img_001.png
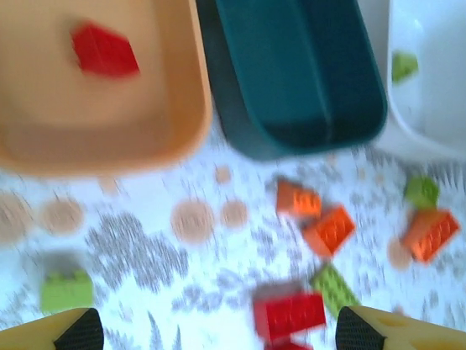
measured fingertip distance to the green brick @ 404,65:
436 mm.
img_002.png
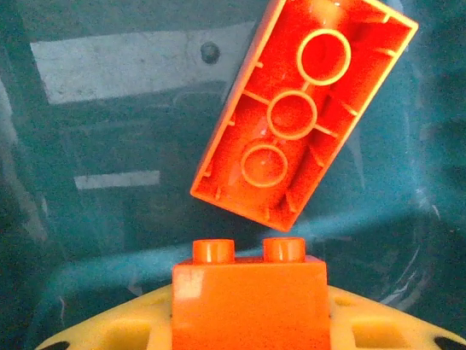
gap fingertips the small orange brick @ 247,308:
33 mm.
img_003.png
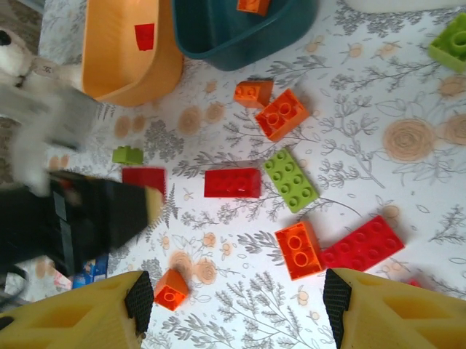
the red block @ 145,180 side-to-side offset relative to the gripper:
82 mm to the left.
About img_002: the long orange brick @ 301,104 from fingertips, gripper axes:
13 mm to the right, then 53 mm up, then 14 mm forward.
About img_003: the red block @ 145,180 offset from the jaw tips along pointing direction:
164 mm.
